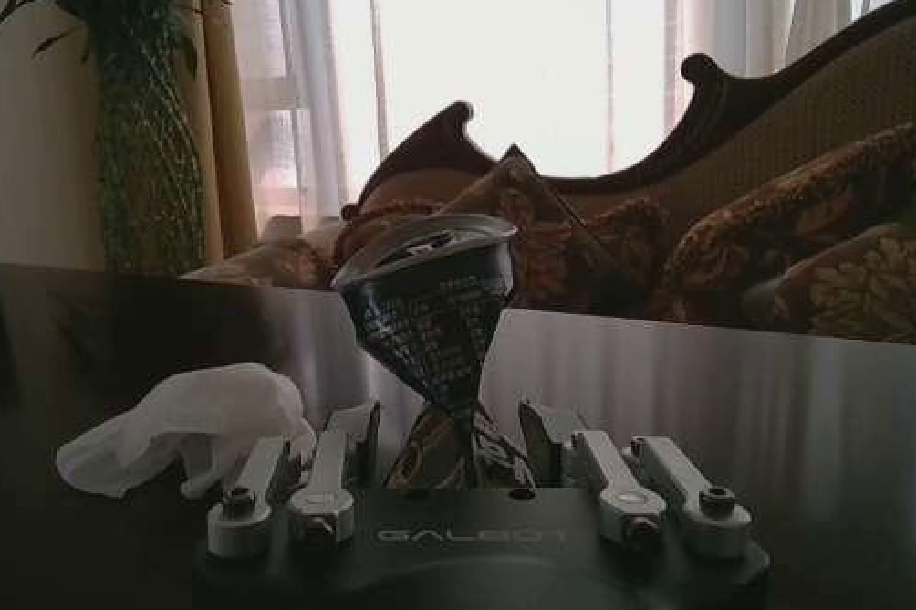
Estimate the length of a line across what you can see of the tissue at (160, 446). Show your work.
Physical size ≈ 9.1 cm
Opposite edges: (69, 483), (298, 391)
Size in the image = √((298 - 69)² + (483 - 391)²) = 247 px
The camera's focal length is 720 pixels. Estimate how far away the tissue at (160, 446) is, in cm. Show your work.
Distance = focal length · physical size / size in the image = 720 · 9.1 / 247 = 26.5 cm
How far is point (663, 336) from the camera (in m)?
0.392
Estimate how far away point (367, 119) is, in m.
2.530
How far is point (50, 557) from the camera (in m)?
0.231
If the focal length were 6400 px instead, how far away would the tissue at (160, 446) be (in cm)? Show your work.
Distance = focal length · physical size / size in the image = 6400 · 9.1 / 247 = 235.8 cm
